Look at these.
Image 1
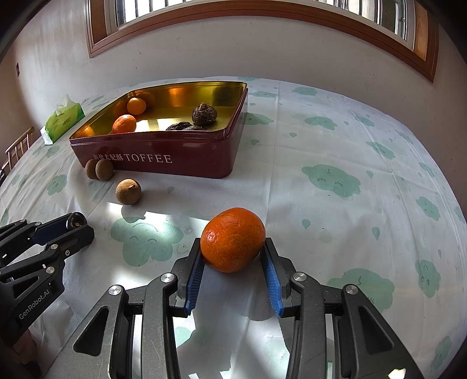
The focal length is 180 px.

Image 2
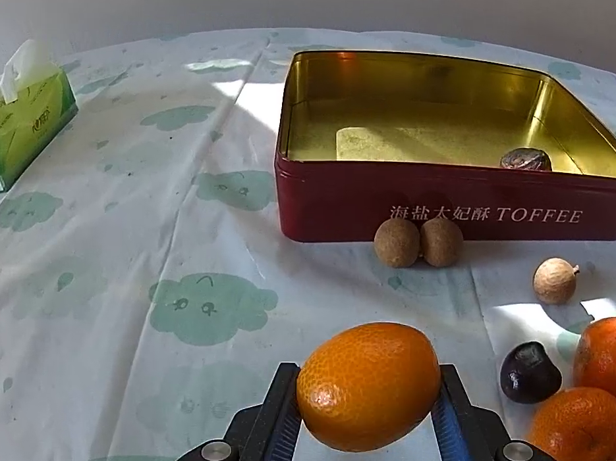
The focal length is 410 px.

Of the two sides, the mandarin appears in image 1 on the left.
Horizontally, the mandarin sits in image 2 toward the right.
